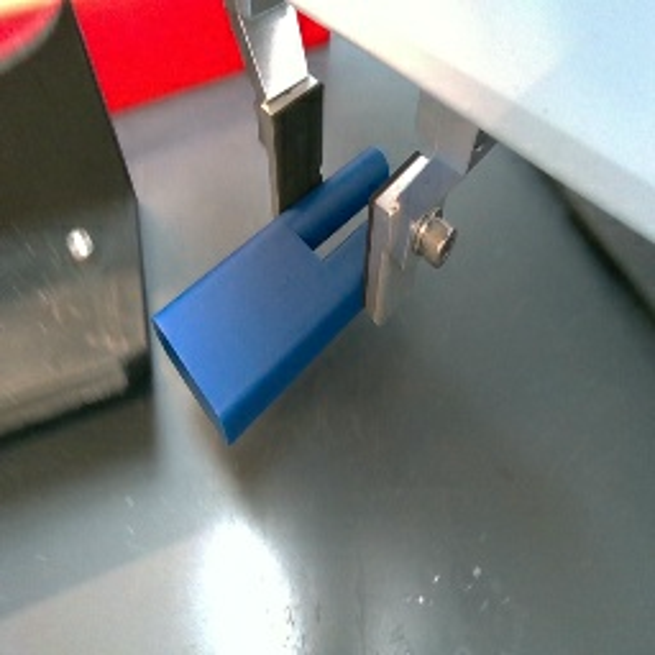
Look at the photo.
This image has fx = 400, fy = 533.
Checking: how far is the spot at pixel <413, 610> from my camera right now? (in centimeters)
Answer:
12.3
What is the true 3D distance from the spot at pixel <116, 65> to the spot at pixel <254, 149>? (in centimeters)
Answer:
8.4
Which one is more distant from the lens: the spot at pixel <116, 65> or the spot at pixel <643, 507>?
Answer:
spot at pixel <116, 65>
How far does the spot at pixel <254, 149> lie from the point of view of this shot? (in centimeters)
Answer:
22.1
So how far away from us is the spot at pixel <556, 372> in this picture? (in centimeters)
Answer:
16.2
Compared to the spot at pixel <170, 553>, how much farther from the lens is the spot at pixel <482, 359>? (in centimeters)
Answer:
3.6
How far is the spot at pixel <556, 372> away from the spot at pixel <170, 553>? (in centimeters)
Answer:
15.4
